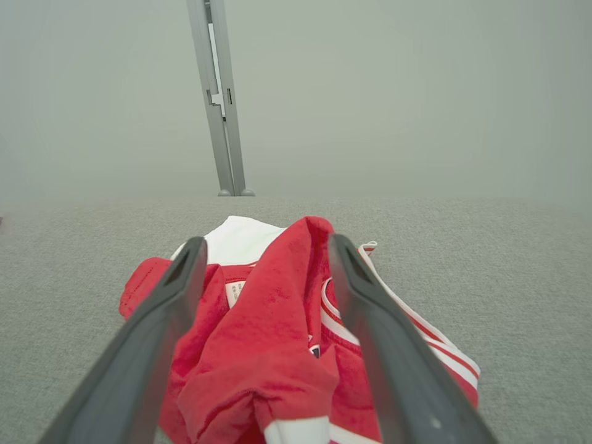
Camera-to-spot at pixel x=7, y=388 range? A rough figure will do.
200mm
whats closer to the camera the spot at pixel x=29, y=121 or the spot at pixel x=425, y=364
the spot at pixel x=425, y=364
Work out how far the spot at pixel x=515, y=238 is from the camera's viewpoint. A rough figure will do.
364mm
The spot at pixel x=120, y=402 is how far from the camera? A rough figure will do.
53mm
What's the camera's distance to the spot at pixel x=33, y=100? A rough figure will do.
716mm
